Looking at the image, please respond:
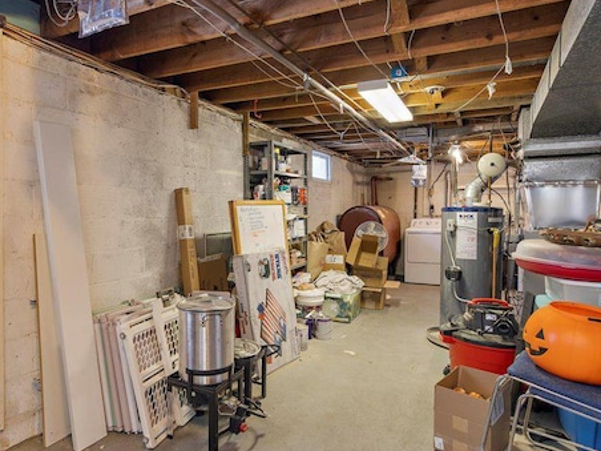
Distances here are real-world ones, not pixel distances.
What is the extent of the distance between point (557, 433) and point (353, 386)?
1.20m

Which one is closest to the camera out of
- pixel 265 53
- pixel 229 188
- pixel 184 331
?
pixel 184 331

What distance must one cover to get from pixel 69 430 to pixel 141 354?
59 centimetres

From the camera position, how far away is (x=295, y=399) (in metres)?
2.73

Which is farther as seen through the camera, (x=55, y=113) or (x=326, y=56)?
(x=326, y=56)

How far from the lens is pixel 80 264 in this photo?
2.22 metres

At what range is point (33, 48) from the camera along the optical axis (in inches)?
81.8

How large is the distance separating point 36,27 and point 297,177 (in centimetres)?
324

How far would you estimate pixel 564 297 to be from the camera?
2456mm

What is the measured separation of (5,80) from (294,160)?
377cm

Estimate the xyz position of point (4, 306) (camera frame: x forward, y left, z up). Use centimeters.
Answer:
(193, 156, -43)

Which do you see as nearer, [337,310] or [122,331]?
[122,331]

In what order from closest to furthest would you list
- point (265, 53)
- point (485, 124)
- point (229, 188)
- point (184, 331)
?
point (184, 331) < point (265, 53) < point (229, 188) < point (485, 124)

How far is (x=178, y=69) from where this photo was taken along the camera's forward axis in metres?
2.86

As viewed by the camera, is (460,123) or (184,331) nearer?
(184,331)

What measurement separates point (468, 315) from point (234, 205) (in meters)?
1.96

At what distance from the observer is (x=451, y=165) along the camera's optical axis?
7613 mm

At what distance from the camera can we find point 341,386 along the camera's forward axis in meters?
2.97

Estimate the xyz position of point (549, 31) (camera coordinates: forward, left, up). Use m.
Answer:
(2.36, -1.36, 1.07)

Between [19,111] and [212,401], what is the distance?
188cm

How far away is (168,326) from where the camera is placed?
249cm

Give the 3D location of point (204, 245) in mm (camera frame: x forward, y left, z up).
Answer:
(3551, 893, -182)

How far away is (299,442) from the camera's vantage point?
2.24 m
